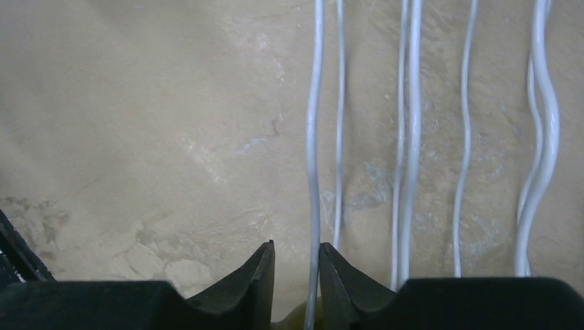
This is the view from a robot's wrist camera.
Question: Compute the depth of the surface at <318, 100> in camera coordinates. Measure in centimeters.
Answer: ~23.5 centimeters

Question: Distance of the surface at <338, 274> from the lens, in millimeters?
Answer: ~95 millimeters

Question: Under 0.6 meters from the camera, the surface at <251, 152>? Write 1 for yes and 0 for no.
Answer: 1

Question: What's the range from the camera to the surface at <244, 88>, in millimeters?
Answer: ~249 millimeters

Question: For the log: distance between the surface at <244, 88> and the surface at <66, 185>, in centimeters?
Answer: ~19.3 centimeters

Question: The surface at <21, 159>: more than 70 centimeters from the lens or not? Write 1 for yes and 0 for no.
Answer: 0

